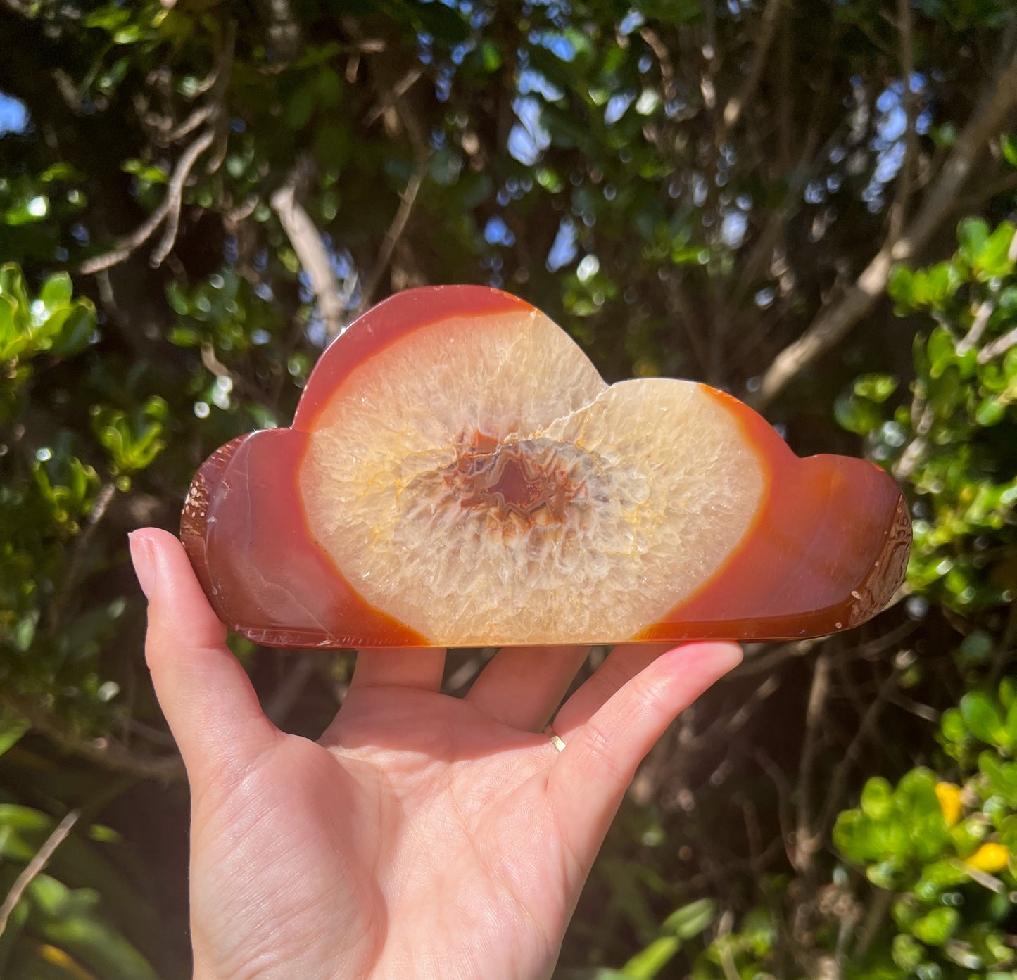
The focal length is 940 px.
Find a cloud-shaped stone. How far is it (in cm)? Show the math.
Pixel: (527, 499)
Endpoints: (196, 479), (908, 530)
Span in pixels = sqrt((908 - 196)^2 + (530 - 479)^2) = 714 px
Physical span ≈ 18.0 cm
Distance from the camera = focal length * physical span / span in pixels = 940 * 18.0 / 714 = 23.7 cm
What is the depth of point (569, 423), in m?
0.237
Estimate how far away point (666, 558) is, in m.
0.240
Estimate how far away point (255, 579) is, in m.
0.230
